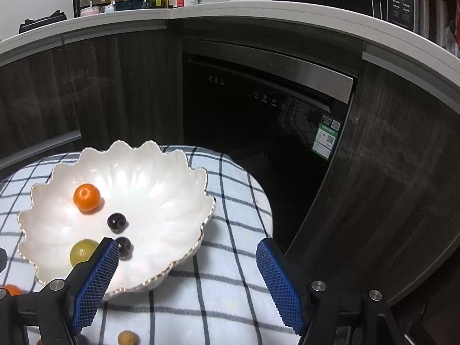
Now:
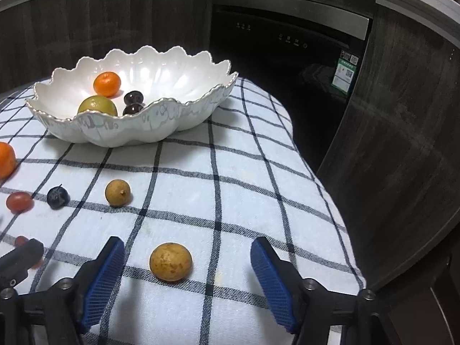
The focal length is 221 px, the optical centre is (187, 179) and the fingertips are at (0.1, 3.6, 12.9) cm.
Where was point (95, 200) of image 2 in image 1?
[110, 343]
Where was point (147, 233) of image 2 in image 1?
out of view
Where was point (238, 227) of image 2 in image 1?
out of view
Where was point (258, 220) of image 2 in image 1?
out of view
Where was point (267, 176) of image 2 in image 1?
[247, 303]
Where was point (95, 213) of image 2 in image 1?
out of view
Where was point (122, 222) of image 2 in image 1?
out of view
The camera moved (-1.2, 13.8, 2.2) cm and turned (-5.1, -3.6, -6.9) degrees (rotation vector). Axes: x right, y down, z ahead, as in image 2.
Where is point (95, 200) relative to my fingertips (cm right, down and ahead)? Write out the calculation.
Match in image 1: (110, 343)
Lens distortion: too large to triangulate
Depth by eye ≈ 18.7 cm
Right of the camera ≈ -8.3 cm
Down from the camera ≈ 1.9 cm
From the fingertips = (right, down, depth) − fingertips = (-8.3, 1.9, 18.7) − (0.1, 3.6, 12.9) = (-8.4, -1.7, 5.8) cm
Between the fingers? no
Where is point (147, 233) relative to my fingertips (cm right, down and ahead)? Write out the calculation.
Match in image 1: out of view, so can't triangulate
Depth by eye ≈ 16.6 cm
Right of the camera ≈ -3.1 cm
Down from the camera ≈ 4.2 cm
From the fingertips = (right, down, depth) − fingertips = (-3.1, 4.2, 16.6) − (0.1, 3.6, 12.9) = (-3.2, 0.6, 3.7) cm
Between the fingers? no
